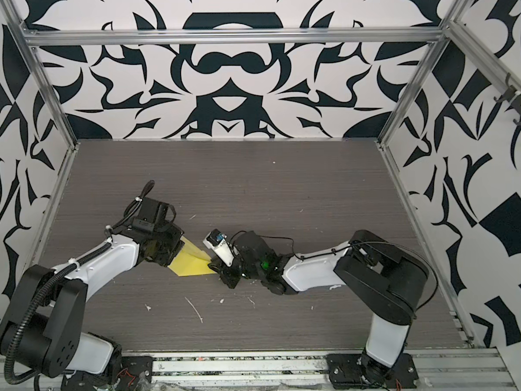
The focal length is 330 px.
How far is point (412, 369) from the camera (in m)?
0.76
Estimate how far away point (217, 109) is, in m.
1.18
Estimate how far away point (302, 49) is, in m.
1.01
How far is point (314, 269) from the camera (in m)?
0.60
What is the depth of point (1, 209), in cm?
88.3
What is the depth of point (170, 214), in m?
0.77
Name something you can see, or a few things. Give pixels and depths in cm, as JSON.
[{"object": "aluminium front rail frame", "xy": [479, 373], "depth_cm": 77.6}]
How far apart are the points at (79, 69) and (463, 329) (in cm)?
131.6
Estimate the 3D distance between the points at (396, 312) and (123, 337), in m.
0.63
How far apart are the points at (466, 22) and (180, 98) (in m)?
0.86
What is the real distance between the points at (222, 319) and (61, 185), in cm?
72.8
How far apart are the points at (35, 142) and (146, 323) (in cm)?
66.4
